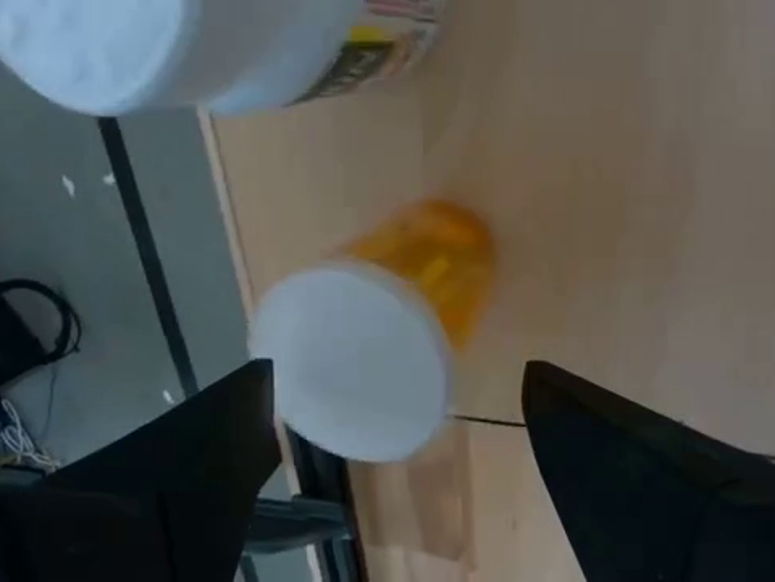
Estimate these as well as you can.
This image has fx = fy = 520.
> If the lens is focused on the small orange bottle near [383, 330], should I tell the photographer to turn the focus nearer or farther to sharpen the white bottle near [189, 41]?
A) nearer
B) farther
A
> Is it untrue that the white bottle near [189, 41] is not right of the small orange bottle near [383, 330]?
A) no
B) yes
A
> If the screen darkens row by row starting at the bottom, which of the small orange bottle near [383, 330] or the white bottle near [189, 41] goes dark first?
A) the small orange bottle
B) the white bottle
A
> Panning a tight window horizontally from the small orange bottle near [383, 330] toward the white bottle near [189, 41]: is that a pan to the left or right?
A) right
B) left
B
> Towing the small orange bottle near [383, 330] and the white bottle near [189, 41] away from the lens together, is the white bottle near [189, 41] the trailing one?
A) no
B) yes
B
